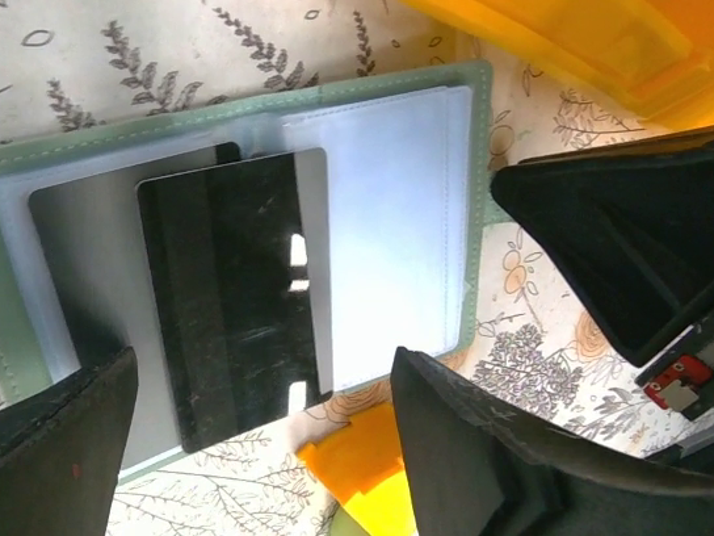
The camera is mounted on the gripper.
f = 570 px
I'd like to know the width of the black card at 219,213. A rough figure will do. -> 46 mm.
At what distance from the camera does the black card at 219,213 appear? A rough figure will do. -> 154 mm.
